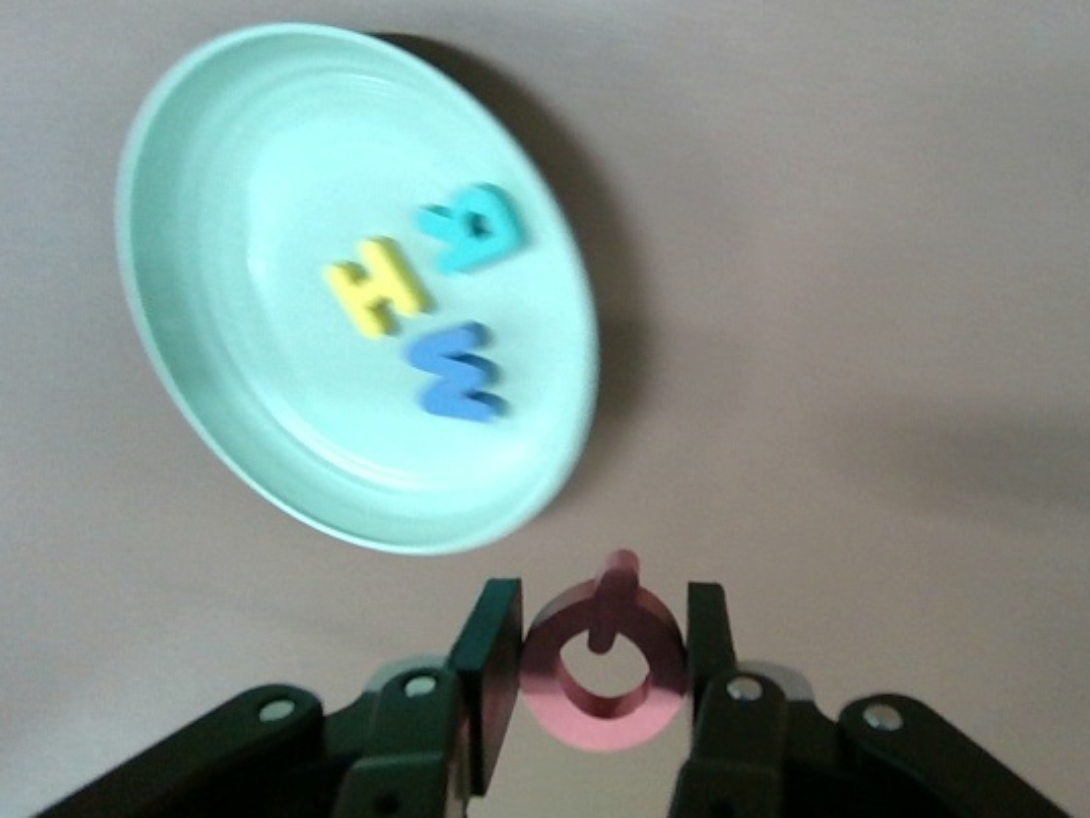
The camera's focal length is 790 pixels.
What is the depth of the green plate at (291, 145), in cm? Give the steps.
Physical span: about 19.7 cm
Opposite edges: (185, 58), (529, 517)
Span in pixels = sqrt((529 - 185)^2 + (517 - 58)^2) = 574 px
Depth = focal length * physical span / span in pixels = 790 * 19.7 / 574 = 27.1 cm
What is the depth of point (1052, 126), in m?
0.218
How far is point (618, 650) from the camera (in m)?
0.321
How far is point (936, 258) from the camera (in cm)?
23.9
